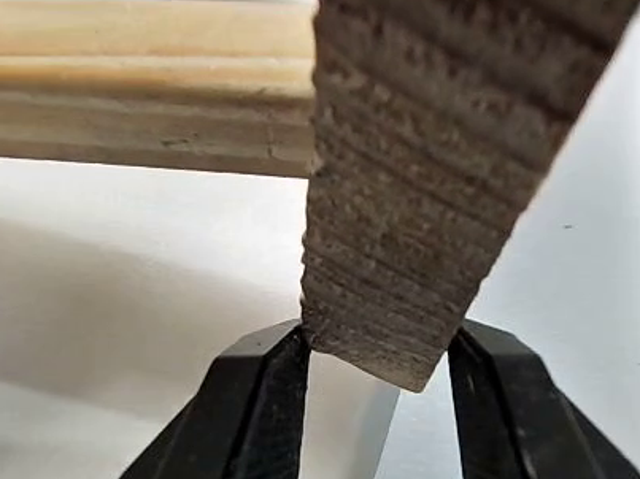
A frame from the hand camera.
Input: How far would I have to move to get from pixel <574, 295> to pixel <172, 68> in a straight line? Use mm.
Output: 137 mm
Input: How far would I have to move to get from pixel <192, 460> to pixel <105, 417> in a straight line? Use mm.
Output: 76 mm
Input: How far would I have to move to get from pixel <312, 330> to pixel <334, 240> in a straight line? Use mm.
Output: 27 mm
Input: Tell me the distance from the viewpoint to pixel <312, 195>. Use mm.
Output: 65 mm
